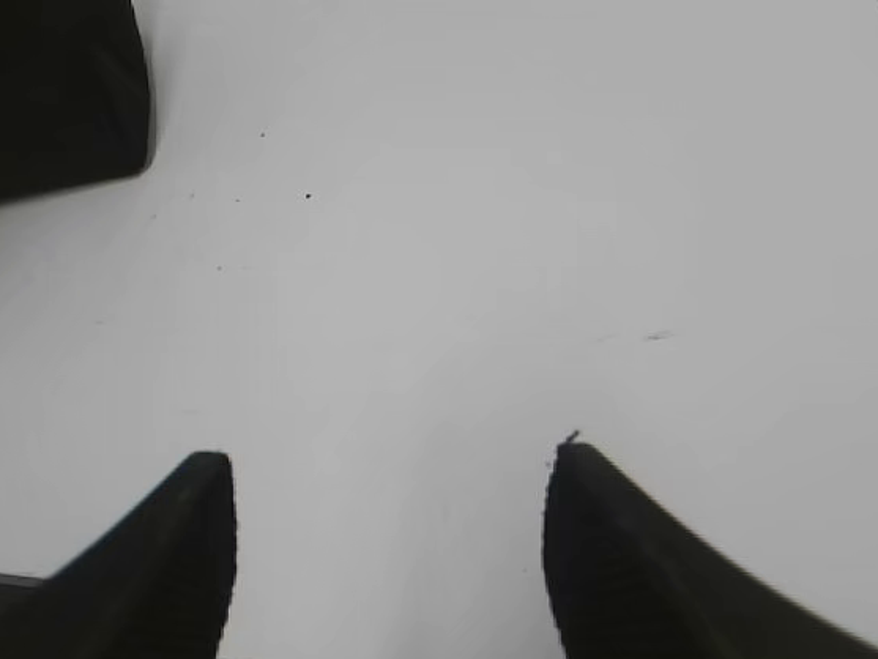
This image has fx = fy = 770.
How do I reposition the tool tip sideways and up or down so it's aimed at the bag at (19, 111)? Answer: left: 20.3 cm; up: 1.4 cm
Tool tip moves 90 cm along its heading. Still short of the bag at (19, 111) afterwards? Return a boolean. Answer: false
